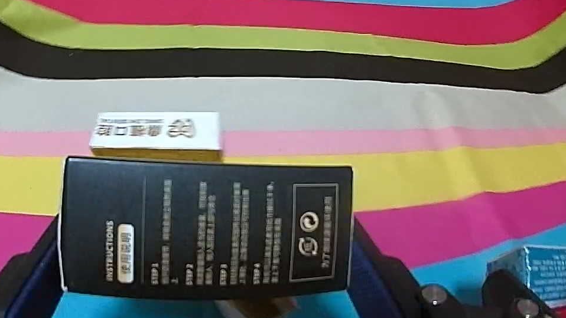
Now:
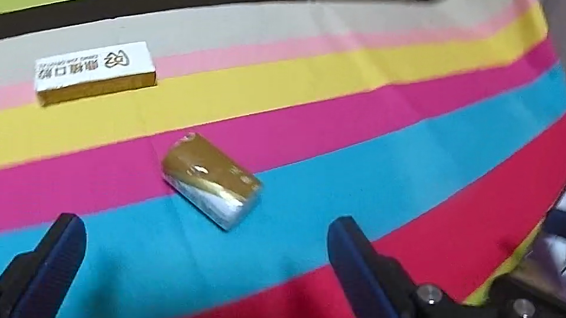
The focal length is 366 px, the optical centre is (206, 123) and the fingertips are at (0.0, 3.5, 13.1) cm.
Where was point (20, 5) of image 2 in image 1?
[106, 44]
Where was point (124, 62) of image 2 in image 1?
[189, 134]
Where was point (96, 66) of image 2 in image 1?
[158, 132]
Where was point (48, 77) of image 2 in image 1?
[106, 134]
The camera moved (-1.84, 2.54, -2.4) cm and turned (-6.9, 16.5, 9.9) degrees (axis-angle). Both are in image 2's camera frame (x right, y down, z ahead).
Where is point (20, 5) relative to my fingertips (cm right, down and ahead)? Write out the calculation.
In image 1: (106, 44)
Lens distortion: too large to triangulate
Depth ≈ 28.7 cm
Right of the camera ≈ -16.8 cm
Down from the camera ≈ -10.7 cm
From the fingertips = (right, down, depth) − fingertips = (-16.8, -10.7, 28.7) − (0.0, 3.5, 13.1) = (-16.8, -14.2, 15.6) cm
Is that point where the fingertips would close? no
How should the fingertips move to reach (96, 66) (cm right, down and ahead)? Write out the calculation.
In image 1: (158, 132)
Lens distortion: too large to triangulate
Depth ≈ 22.1 cm
Right of the camera ≈ -6.9 cm
Down from the camera ≈ -3.6 cm
From the fingertips = (right, down, depth) − fingertips = (-6.9, -3.6, 22.1) − (0.0, 3.5, 13.1) = (-6.9, -7.1, 9.0) cm
Is that point where the fingertips would close? no
